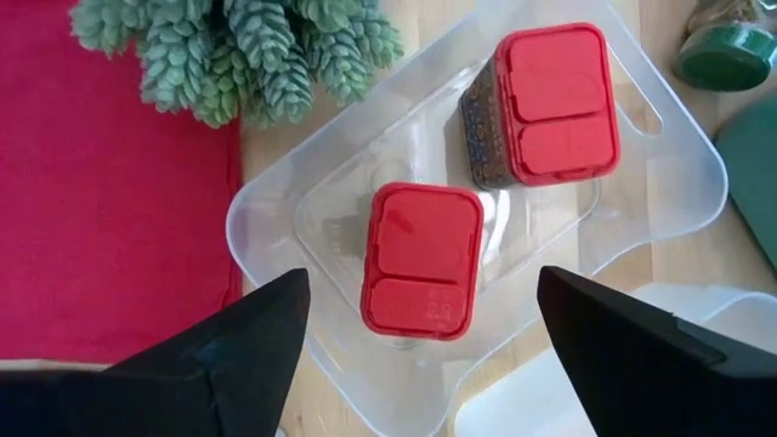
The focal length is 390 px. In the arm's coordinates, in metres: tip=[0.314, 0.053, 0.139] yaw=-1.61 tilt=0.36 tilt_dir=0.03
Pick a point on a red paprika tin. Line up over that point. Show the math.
Red paprika tin: pixel (427, 217)
Going straight down, the gripper lands at: (416, 259)
Gap right in the picture ≈ 0.005 m
Gap up in the picture ≈ 0.018 m
Picture right, in the arm's axes = (cos(yaw), sin(yaw)) = (cos(-1.61), sin(-1.61)) = (-0.039, -0.999)
Picture up, in the arm's axes = (-sin(yaw), cos(yaw)) = (0.999, -0.039)
Move = gap right · picture right + gap up · picture up = 0.005 · (-0.039, -0.999) + 0.018 · (0.999, -0.039) = (0.018, -0.006) m
Target = tip + move = (0.314, 0.053) + (0.018, -0.006) = (0.332, 0.047) m
Length of the move = √(0.018² + (-0.006)²) = 0.019 m
Lined up to begin with (within 0.02 m)? 0.019 < 0.02, so yes
